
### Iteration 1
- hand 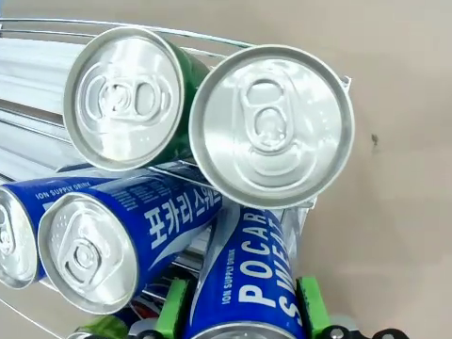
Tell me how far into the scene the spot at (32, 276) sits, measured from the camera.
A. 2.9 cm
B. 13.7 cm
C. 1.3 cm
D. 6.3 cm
B. 13.7 cm
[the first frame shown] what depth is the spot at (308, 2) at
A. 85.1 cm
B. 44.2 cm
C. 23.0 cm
C. 23.0 cm

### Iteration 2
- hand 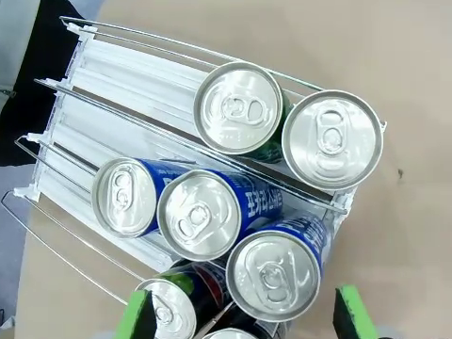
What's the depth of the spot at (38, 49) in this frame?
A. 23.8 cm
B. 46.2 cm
B. 46.2 cm
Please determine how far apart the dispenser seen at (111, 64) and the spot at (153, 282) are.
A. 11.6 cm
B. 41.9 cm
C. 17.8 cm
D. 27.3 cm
D. 27.3 cm

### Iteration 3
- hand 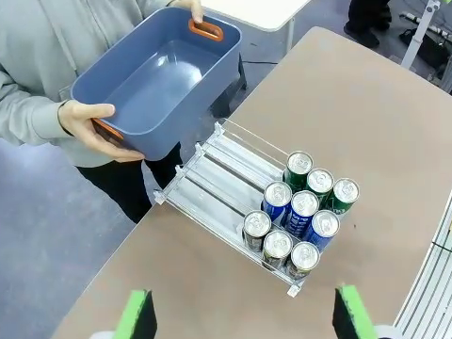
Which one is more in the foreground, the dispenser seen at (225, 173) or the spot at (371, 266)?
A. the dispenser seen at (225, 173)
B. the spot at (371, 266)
B. the spot at (371, 266)
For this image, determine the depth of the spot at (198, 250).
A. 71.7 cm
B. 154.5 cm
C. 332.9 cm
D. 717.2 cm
A. 71.7 cm
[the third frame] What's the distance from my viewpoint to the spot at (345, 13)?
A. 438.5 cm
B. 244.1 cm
B. 244.1 cm
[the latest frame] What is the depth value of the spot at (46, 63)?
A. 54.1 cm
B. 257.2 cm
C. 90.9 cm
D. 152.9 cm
A. 54.1 cm
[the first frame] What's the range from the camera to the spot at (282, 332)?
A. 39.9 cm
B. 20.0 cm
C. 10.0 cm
C. 10.0 cm
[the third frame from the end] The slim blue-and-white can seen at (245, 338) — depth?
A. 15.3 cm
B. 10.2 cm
B. 10.2 cm
